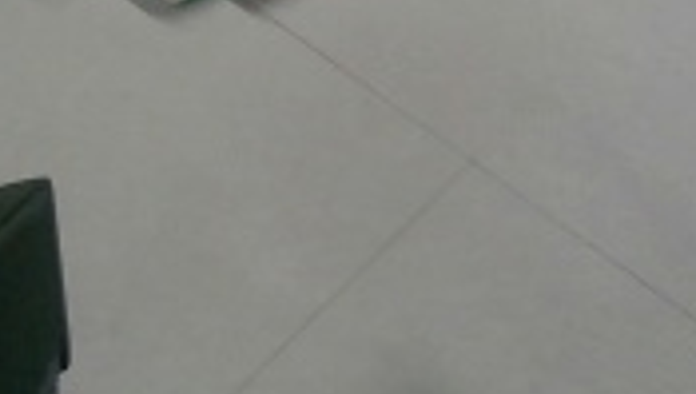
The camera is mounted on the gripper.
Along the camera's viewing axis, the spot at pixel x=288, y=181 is 18cm out.
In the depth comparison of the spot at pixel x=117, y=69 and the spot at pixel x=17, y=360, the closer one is the spot at pixel x=17, y=360.
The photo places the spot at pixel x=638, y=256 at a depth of 17cm.
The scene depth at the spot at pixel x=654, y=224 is 17cm.
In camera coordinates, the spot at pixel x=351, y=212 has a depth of 17cm.
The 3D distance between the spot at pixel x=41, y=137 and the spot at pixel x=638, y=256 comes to 12cm.
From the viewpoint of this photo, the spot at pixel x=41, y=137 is 18cm away.
